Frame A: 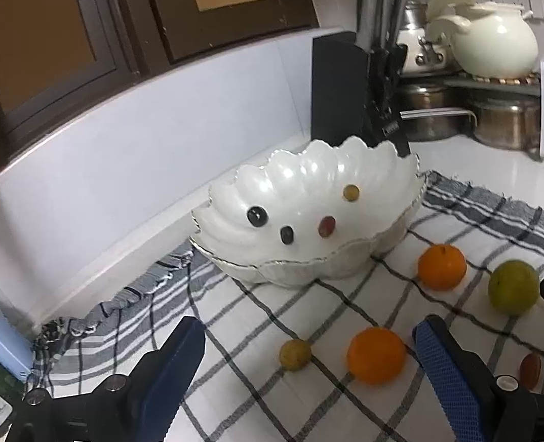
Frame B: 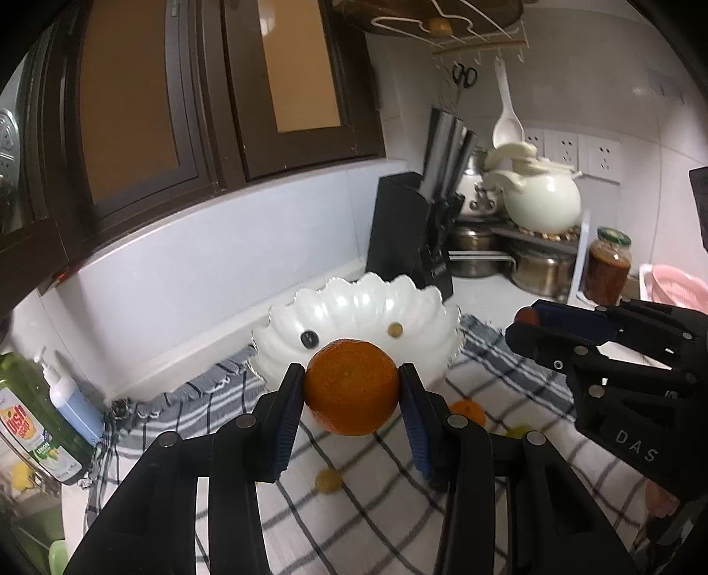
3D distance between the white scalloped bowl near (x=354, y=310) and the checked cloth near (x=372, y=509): 31.9 cm
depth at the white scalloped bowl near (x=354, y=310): 46.5 cm
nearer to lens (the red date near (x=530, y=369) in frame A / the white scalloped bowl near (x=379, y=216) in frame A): The red date
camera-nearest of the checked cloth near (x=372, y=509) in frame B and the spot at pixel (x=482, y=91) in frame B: The checked cloth near (x=372, y=509) in frame B
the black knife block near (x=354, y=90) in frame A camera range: 41.0 cm
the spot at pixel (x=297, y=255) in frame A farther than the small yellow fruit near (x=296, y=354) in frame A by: 12.3 cm
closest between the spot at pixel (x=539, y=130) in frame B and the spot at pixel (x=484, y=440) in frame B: The spot at pixel (x=484, y=440) in frame B
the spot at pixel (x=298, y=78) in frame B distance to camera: 42.6 cm
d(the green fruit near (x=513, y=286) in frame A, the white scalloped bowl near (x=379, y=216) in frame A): 19.4 cm
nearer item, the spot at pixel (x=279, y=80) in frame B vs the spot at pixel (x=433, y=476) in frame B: The spot at pixel (x=433, y=476) in frame B
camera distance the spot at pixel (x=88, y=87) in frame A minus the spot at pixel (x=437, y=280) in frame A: 21.1 cm
